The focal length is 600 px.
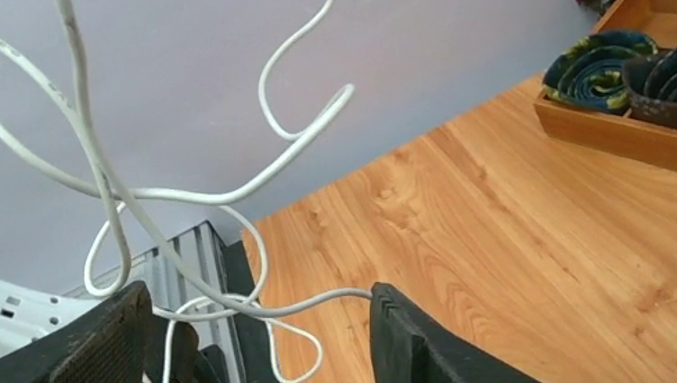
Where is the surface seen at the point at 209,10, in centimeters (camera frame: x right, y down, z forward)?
(-13.3, -18.5, 60.8)

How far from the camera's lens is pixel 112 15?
581 mm

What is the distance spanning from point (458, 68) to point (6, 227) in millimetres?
566

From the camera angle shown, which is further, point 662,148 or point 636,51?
point 636,51

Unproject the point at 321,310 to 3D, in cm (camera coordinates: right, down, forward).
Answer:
(-1.7, 11.2, 55.4)

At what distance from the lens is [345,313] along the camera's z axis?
54.1cm

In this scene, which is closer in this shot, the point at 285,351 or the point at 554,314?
the point at 554,314

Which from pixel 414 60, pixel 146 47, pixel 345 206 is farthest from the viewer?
pixel 414 60

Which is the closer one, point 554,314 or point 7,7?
point 554,314

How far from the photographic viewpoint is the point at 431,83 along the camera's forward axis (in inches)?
28.65

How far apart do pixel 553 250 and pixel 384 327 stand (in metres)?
0.421

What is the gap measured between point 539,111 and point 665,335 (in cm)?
24.8

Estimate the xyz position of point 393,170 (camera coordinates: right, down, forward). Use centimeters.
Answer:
(6.0, -2.2, 67.4)

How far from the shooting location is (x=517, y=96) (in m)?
0.689

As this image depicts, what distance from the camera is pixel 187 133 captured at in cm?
67.0

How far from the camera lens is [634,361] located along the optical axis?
1.363ft

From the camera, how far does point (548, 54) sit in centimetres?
75.5

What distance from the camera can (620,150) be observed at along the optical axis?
0.554 m

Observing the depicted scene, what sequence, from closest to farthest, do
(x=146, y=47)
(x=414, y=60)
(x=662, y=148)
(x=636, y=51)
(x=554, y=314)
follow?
(x=554, y=314)
(x=662, y=148)
(x=636, y=51)
(x=146, y=47)
(x=414, y=60)

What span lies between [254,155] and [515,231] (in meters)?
0.318

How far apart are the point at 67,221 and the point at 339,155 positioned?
0.338 metres

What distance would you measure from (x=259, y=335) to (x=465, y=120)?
0.333 meters

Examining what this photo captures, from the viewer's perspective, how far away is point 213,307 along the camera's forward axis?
2.013ft
